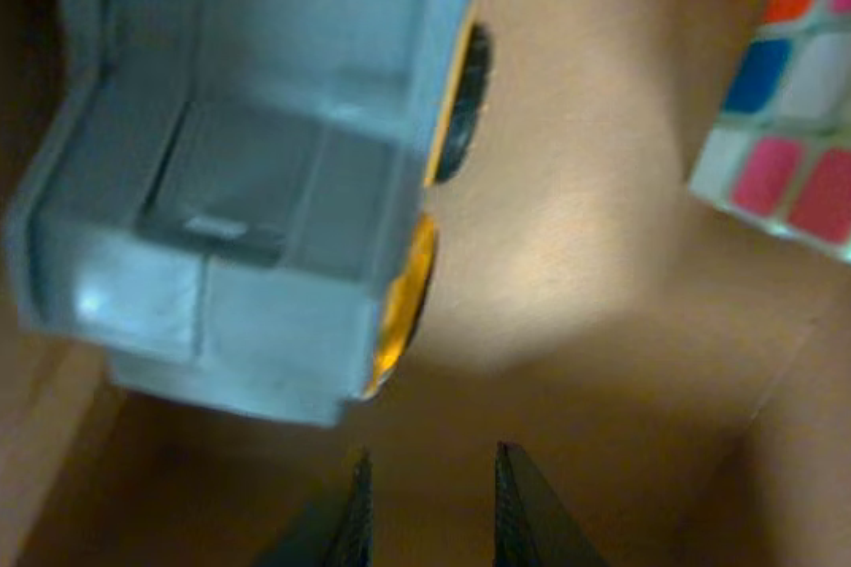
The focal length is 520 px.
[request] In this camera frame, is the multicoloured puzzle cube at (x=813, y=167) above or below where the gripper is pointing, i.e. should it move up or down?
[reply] For the fingers to point right at the multicoloured puzzle cube at (x=813, y=167), the wrist-cam view says move up.
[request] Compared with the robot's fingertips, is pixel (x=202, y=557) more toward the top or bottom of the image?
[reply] Pixel (x=202, y=557) is nearer the bottom of the image than the robot's fingertips.
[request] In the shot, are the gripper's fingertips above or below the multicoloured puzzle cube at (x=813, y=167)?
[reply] The gripper's fingertips appear below the multicoloured puzzle cube at (x=813, y=167) in the shot.
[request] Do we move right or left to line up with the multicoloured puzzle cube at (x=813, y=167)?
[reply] To center on the multicoloured puzzle cube at (x=813, y=167), the arm must translate right.
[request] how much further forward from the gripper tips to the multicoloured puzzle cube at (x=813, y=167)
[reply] In the pointing direction, the distance still to close between the jaws and the multicoloured puzzle cube at (x=813, y=167) is 0.022 metres.
